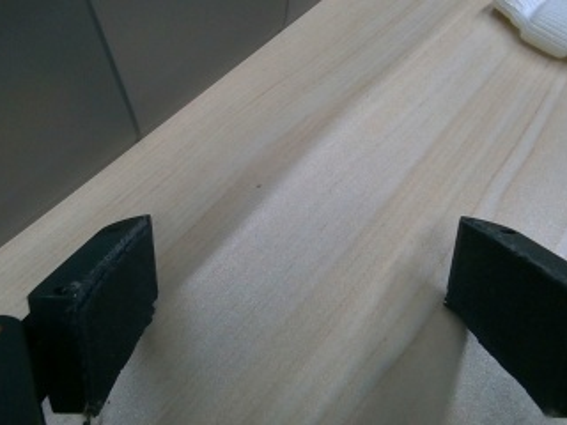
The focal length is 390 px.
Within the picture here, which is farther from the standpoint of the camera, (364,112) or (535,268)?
(364,112)

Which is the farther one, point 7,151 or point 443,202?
point 443,202

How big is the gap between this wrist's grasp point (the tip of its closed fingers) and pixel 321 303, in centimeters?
2.0

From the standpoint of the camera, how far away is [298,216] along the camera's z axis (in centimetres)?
11.7

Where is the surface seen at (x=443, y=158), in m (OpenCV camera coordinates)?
(0.053, -0.018, 0.129)

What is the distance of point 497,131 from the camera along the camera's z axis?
0.443 feet

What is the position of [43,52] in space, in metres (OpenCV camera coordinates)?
(-0.052, -0.035, 0.080)

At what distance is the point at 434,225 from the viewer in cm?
11.7

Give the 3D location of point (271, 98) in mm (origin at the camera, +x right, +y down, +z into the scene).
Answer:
(-4, -41, 139)

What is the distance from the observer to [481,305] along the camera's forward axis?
3.16 inches

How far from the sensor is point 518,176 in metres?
0.127

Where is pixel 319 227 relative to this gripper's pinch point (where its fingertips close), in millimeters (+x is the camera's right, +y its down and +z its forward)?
(5, -3, 2)

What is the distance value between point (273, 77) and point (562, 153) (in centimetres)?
10.3

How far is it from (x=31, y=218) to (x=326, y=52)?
4.71 inches

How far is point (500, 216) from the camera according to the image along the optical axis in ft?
0.392

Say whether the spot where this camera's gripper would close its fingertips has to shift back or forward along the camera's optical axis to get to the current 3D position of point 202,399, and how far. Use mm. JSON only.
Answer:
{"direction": "back", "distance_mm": 21}

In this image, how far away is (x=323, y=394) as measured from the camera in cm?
9.5

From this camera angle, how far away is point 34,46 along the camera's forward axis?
0.257ft

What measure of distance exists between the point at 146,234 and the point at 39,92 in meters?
0.041

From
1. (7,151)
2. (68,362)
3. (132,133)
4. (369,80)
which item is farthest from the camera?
(369,80)

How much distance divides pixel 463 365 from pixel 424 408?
1.5cm

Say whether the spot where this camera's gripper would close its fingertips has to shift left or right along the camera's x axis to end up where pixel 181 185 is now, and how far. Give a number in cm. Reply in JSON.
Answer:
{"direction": "left", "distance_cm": 3.8}

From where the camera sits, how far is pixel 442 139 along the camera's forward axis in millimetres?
133

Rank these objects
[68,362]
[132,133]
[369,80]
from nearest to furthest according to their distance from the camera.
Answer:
[68,362] < [132,133] < [369,80]

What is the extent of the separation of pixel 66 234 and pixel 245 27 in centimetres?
9.1

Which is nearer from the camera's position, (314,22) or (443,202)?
(443,202)

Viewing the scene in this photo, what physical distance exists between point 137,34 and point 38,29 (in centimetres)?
2.6
